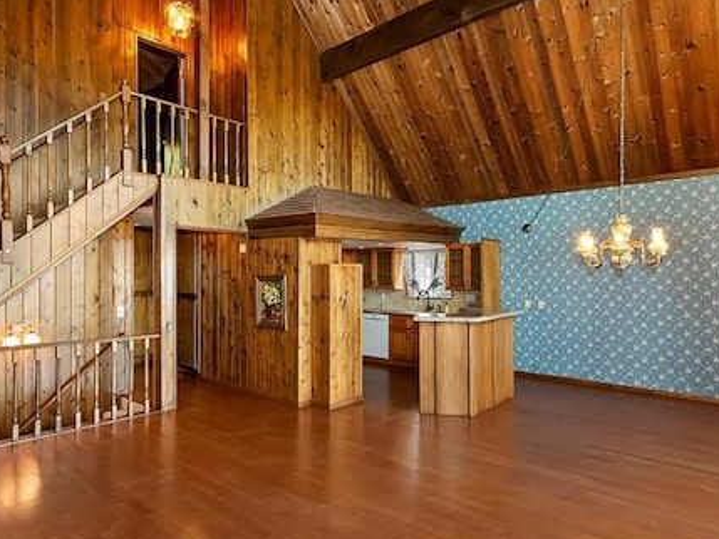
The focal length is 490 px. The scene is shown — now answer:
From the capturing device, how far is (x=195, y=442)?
448cm

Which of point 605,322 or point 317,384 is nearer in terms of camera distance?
point 317,384

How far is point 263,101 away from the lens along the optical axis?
706cm

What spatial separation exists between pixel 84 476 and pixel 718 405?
23.1 feet

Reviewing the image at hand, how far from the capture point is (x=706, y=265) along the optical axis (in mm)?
6590

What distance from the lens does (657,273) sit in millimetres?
6906

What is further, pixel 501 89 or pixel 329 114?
pixel 329 114

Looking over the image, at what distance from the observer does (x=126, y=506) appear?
10.4ft

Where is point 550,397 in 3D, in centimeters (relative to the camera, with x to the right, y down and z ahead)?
(247, 169, 674)

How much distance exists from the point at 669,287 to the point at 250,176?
225 inches

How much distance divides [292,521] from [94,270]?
451 centimetres

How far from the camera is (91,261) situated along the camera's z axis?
19.7 feet

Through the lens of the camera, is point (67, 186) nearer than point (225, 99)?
Yes

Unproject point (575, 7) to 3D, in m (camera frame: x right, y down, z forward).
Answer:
(2.29, -2.82, 5.59)

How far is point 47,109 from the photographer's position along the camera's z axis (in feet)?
18.3

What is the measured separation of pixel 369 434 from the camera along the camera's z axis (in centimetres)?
496

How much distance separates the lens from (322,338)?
19.9ft

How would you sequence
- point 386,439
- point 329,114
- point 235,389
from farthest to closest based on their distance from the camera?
1. point 329,114
2. point 235,389
3. point 386,439

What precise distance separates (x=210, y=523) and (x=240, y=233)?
168 inches

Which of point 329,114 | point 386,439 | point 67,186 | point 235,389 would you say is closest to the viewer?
point 386,439

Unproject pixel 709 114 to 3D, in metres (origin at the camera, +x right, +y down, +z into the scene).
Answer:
(3.92, -1.75, 6.03)

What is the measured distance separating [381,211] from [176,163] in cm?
338

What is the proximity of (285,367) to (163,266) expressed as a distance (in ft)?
6.36
